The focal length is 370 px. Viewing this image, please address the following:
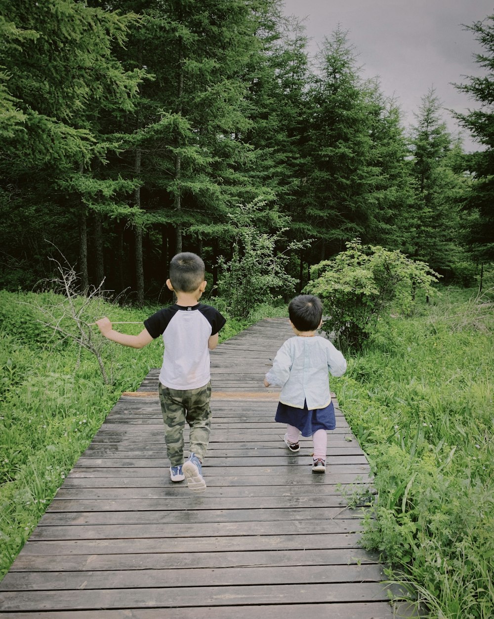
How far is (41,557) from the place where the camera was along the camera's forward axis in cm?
215

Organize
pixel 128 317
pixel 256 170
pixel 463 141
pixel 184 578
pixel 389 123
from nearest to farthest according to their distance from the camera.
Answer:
pixel 184 578 < pixel 128 317 < pixel 256 170 < pixel 389 123 < pixel 463 141

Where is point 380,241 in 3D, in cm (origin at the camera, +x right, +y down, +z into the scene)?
(708, -362, 1961)

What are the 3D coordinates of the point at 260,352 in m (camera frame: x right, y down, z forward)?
(0.26, 0.83, 7.05)

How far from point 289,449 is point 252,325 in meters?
6.80

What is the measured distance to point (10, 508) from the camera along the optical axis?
2.83 metres

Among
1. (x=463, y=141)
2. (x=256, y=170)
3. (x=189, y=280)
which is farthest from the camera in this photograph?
(x=463, y=141)

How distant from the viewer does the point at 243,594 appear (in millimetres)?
1903

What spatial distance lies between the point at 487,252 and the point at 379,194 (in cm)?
623

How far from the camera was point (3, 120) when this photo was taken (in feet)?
16.8

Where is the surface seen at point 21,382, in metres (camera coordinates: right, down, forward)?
(-3.02, 0.98, 4.95)

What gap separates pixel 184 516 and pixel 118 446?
121cm

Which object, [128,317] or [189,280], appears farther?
[128,317]

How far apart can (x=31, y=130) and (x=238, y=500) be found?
707 cm

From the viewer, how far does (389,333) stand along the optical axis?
23.6ft

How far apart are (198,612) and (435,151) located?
2408 centimetres

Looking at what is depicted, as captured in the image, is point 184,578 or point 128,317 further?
point 128,317

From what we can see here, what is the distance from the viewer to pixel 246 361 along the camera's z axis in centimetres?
640

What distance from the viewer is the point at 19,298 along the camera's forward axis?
7.60 metres

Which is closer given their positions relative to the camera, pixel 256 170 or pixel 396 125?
pixel 256 170

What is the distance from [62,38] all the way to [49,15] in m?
0.49

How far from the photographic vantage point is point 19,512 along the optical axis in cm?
275

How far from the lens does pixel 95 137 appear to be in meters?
11.7
